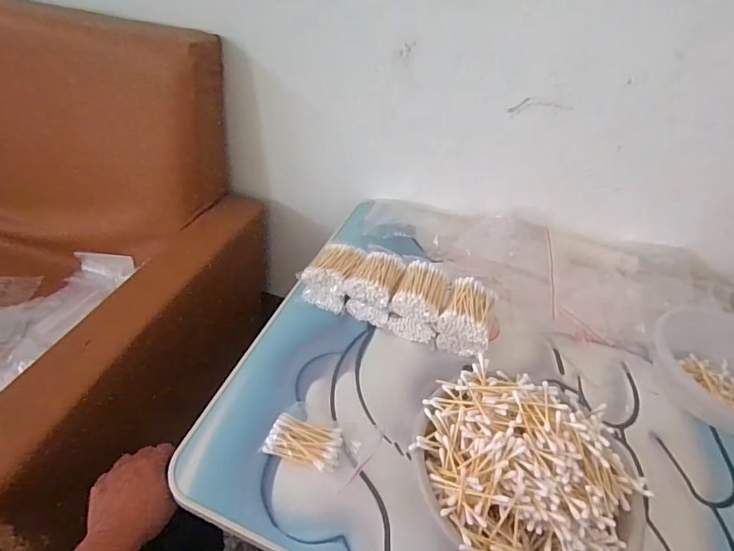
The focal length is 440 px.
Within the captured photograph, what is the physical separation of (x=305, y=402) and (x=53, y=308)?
0.63 metres

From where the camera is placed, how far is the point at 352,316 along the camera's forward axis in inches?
23.58

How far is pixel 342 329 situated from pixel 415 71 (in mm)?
404

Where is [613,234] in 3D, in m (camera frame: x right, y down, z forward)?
(0.386, -0.064, 0.734)

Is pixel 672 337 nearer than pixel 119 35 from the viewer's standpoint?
Yes

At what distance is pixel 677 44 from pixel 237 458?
705 millimetres

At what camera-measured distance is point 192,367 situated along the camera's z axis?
0.78m

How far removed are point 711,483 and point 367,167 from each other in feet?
2.08

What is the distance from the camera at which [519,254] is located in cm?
69.7

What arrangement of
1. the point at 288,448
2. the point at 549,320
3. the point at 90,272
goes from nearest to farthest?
the point at 288,448, the point at 549,320, the point at 90,272

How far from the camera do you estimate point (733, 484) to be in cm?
49.6

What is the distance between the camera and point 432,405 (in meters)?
0.43

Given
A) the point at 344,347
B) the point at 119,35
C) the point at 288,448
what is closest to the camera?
the point at 288,448

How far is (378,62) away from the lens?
68.4 centimetres

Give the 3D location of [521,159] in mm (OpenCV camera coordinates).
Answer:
(235, -179, 701)

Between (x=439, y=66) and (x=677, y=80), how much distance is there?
0.30 m

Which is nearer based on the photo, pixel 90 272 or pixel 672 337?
pixel 672 337

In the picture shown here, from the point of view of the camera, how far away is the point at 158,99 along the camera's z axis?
2.464ft

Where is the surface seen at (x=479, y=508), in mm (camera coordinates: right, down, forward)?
(90, 190, 371)

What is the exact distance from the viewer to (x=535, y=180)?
0.71 meters

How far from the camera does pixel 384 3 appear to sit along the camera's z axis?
63.1cm

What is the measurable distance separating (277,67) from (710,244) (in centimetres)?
72.7

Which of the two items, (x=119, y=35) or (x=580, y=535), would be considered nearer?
(x=580, y=535)
